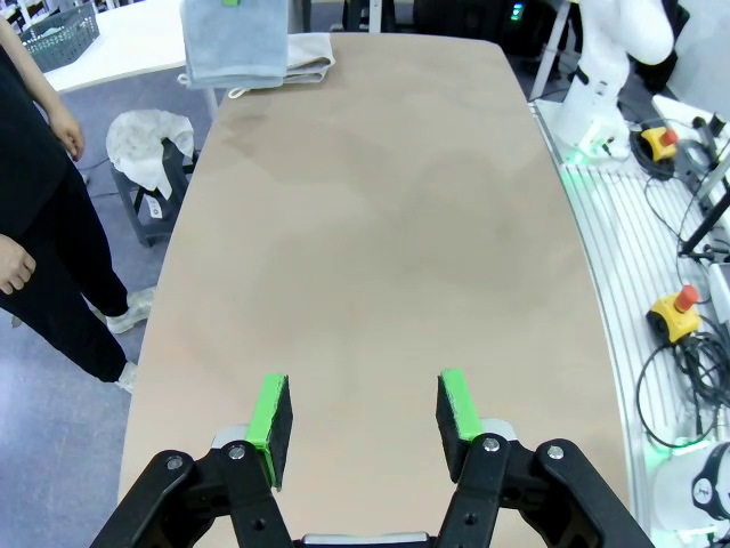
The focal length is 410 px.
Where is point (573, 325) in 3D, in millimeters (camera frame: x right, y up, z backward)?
(274, -57, -490)

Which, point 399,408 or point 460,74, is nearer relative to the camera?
point 399,408

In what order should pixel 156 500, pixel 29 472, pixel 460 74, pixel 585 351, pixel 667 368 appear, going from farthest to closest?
pixel 29 472, pixel 460 74, pixel 667 368, pixel 585 351, pixel 156 500

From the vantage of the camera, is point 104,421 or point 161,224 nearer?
point 104,421

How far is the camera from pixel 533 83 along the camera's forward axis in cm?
221.4

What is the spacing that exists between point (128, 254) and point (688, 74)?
3745 millimetres

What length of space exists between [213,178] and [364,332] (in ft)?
1.149

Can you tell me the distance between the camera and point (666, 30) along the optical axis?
478 mm

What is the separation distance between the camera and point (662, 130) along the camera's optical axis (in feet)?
2.695

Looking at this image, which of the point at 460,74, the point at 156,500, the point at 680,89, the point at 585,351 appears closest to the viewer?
the point at 156,500

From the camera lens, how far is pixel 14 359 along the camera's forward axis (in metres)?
1.336

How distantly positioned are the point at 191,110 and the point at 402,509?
234.3cm

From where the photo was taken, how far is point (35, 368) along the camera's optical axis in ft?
4.341

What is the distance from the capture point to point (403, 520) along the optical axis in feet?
1.242

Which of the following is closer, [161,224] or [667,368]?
[667,368]

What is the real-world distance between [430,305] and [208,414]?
0.969 feet

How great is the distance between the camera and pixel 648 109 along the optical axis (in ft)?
7.303

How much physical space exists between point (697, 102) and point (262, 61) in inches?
124.25

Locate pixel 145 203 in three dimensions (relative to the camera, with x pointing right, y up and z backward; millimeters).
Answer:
(-926, 333, -1570)

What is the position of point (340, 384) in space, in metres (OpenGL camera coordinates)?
(-0.025, -0.114, -0.453)

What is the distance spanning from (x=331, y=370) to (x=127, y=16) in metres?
1.412

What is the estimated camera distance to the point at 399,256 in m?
0.540

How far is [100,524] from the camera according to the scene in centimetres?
105.4
